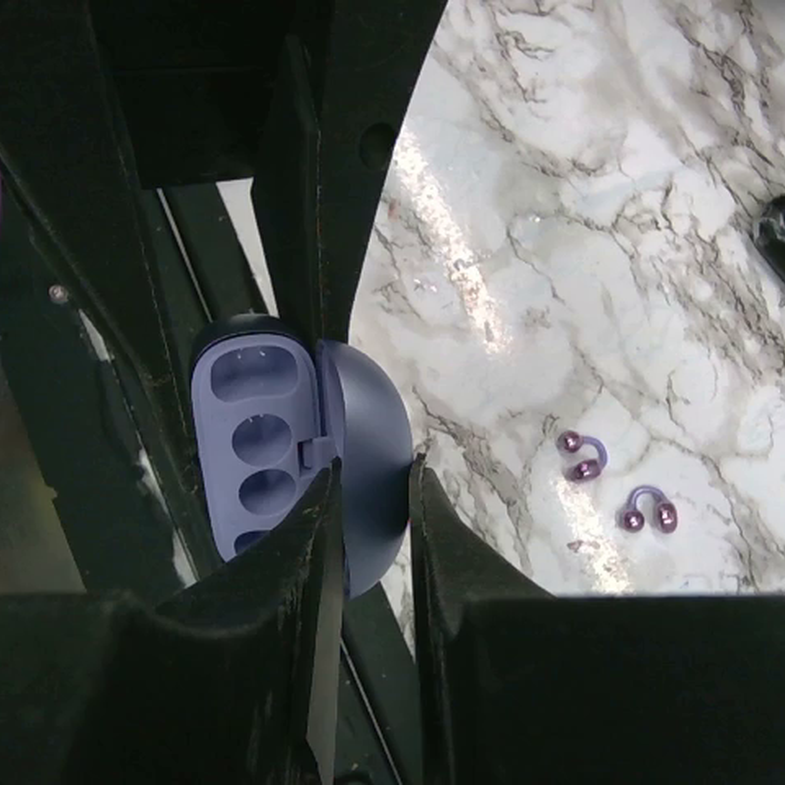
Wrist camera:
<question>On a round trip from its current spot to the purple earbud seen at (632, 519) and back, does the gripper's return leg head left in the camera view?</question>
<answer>yes</answer>
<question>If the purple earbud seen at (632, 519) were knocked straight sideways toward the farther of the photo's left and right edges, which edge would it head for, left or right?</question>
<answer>left</answer>
